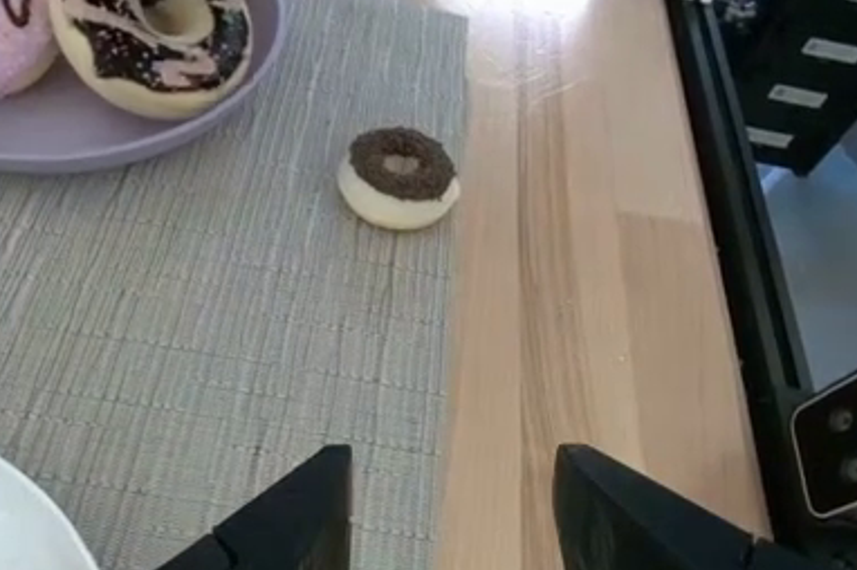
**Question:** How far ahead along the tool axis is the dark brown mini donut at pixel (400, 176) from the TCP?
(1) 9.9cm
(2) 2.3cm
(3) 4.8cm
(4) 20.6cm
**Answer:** 4

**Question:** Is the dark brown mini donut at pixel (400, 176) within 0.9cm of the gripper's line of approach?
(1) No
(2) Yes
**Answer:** 1

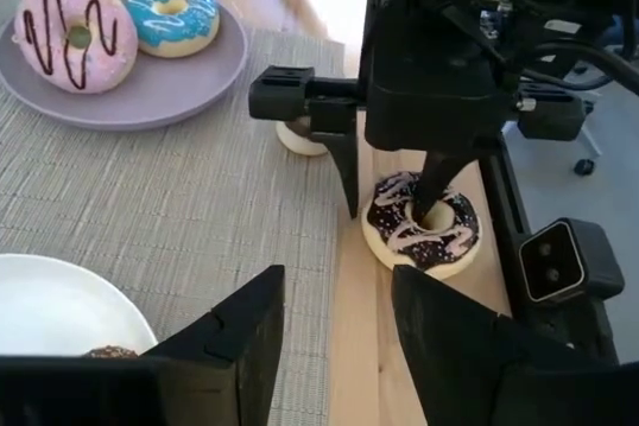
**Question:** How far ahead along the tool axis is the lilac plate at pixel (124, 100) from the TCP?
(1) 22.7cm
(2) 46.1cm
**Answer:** 1

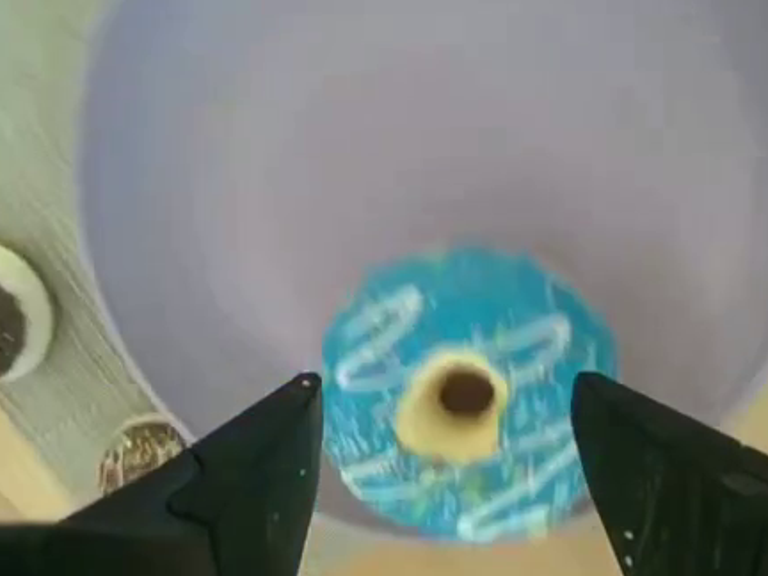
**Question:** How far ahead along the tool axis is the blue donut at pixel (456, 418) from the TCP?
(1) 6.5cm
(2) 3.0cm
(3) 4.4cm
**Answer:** 3

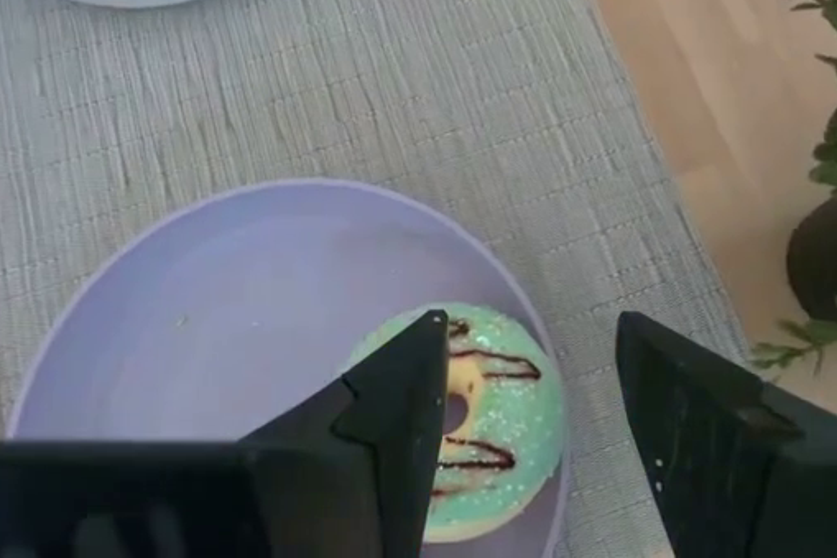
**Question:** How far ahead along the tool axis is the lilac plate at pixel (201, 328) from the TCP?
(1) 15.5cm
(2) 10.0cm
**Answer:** 2

